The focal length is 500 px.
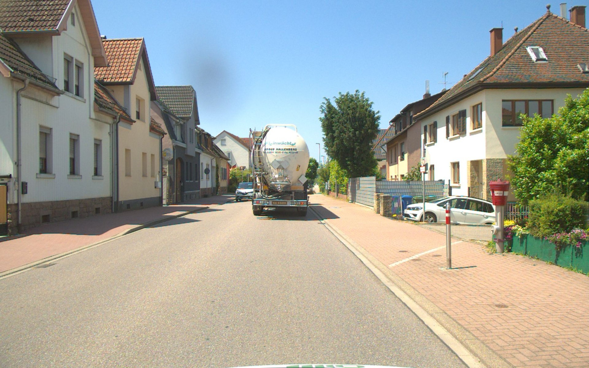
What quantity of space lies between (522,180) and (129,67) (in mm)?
20059

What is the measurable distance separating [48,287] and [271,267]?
141 inches

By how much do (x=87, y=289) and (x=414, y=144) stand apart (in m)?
37.0

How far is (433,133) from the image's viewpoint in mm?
34575

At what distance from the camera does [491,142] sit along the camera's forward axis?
24.5 m

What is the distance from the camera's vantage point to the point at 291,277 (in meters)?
8.10

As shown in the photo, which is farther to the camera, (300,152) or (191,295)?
(300,152)

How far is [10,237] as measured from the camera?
1458cm

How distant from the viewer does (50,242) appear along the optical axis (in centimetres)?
1349

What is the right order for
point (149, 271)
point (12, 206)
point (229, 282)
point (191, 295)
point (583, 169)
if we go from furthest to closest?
point (583, 169) → point (12, 206) → point (149, 271) → point (229, 282) → point (191, 295)

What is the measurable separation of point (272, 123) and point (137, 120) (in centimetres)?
999

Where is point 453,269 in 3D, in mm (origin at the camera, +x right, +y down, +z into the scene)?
(2632, 1430, 8447)

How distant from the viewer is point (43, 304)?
6.54m

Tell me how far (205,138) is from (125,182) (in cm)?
2915

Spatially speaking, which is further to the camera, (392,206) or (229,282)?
(392,206)

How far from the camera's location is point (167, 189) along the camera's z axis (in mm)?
36432

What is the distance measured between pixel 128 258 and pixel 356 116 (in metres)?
24.5

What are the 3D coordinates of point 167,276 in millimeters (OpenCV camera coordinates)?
(-2170, 1495, 8142)

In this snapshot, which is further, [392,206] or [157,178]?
[157,178]

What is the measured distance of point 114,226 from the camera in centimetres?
1702

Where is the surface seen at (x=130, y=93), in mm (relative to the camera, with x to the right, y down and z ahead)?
(-8919, -4391, 26209)

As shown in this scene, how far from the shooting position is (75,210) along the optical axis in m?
19.5

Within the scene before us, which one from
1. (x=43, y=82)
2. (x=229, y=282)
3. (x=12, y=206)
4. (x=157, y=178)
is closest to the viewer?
(x=229, y=282)
